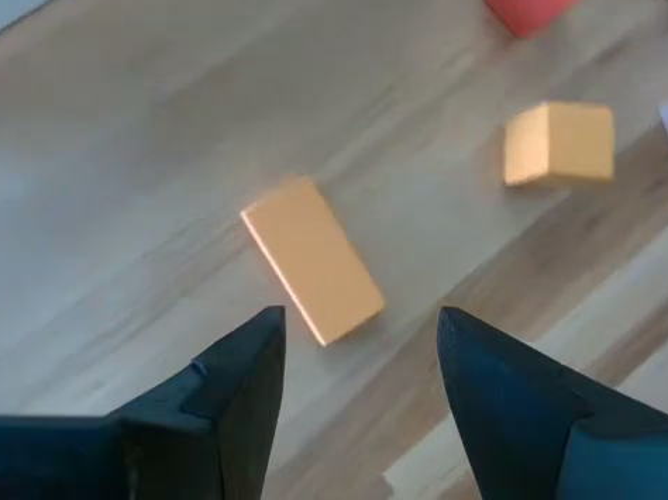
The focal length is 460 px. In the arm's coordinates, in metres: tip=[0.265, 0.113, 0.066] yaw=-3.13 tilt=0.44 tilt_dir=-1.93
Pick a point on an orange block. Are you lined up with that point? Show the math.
Orange block: at (312, 258)
Spot straight below the gripper: (324, 310)
Gap right in the picture: about -0.005 m
Gap up in the picture: about 0.020 m
Picture right, in the arm's axes = (cos(yaw), sin(yaw)) = (cos(-3.13), sin(-3.13)) = (-1.000, -0.012)
Picture up, in the arm's axes = (-sin(yaw), cos(yaw)) = (0.012, -1.000)
Move = gap right * picture right + gap up * picture up = -0.005 * (-1.000, -0.012) + 0.020 * (0.012, -1.000) = (0.005, -0.020) m
New position = tip + move = (0.265, 0.113) + (0.005, -0.020) = (0.270, 0.093) m
Distance to move = sqrt(0.005^2 + (-0.020)^2) = 0.021 m
Lined up (within 0.02 m)? 0.021 >= 0.02, so no
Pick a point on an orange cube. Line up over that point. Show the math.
Orange cube: at (555, 142)
Spot straight below the gripper: (324, 310)
Gap right in the picture: about 0.090 m
Gap up in the picture: about 0.066 m
Picture right, in the arm's axes = (cos(yaw), sin(yaw)) = (cos(-3.13), sin(-3.13)) = (-1.000, -0.012)
Picture up, in the arm's axes = (-sin(yaw), cos(yaw)) = (0.012, -1.000)
Move = gap right * picture right + gap up * picture up = 0.090 * (-1.000, -0.012) + 0.066 * (0.012, -1.000) = (-0.089, -0.067) m
New position = tip + move = (0.265, 0.113) + (-0.089, -0.067) = (0.176, 0.046) m
Distance to move = sqrt((-0.089)^2 + (-0.067)^2) = 0.111 m
Already lined up (within 0.02 m)? 0.111 >= 0.02, so no
